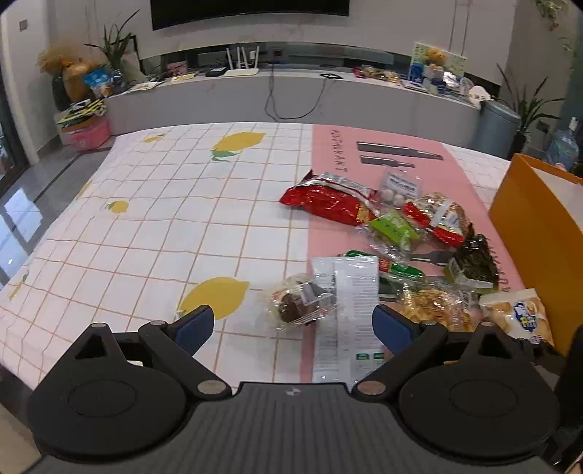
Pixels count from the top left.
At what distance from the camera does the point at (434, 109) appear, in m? About 1.261 meters.
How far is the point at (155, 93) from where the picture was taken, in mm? About 1297 millimeters.
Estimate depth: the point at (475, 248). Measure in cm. About 25.4 centimeters.
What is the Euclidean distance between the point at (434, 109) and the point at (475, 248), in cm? About 140.3 centimeters.
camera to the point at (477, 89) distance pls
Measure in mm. About 1177 millimeters.
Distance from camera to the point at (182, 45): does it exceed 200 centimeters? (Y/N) N.
